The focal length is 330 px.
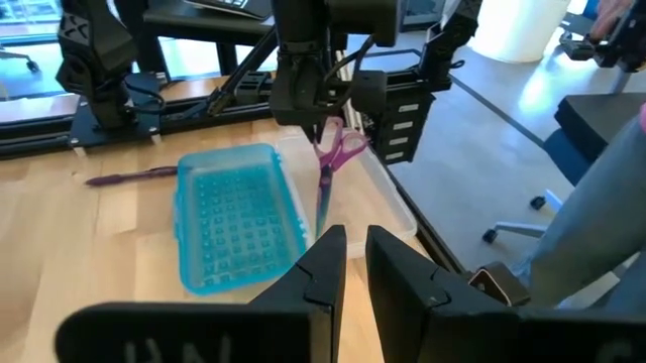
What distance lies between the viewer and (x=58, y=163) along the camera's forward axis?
0.475m

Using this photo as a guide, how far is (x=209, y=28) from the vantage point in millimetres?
751

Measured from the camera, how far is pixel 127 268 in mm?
364

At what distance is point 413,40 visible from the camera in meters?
3.151

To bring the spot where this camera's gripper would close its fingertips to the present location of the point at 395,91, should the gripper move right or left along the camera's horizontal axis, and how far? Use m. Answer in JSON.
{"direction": "right", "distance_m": 0.129}

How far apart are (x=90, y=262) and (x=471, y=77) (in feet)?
9.737

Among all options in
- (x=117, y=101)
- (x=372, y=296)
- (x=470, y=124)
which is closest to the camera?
(x=372, y=296)

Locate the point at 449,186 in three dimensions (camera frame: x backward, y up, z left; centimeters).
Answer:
(-171.4, -0.6, -64.9)

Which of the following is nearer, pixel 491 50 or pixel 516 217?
pixel 516 217

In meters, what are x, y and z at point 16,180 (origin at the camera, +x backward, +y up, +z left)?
(-0.446, 0.006, 0.427)

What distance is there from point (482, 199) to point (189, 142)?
152.3 centimetres

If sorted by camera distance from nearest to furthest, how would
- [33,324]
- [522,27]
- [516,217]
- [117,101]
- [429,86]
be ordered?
[33,324] < [117,101] < [429,86] < [516,217] < [522,27]

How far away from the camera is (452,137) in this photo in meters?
2.045

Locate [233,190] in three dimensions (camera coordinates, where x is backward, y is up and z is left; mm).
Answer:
(-457, -7, 129)

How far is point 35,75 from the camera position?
2198 millimetres

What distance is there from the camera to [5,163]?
18.46 inches

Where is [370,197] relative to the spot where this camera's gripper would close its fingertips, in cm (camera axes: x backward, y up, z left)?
(-36.1, 0.2, -5.4)

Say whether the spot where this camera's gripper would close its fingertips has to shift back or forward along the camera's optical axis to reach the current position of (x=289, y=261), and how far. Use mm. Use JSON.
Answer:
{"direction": "forward", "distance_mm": 273}

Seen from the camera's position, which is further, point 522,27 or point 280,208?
point 522,27

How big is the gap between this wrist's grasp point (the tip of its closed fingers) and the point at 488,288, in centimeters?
28.5

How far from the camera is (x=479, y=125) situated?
2.168 metres

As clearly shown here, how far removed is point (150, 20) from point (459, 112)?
2042 mm

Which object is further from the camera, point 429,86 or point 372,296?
point 429,86

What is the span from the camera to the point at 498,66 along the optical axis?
2946mm

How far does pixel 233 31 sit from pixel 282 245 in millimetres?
577

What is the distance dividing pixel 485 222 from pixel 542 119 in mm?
1262

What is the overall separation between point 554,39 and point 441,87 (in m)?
3.556
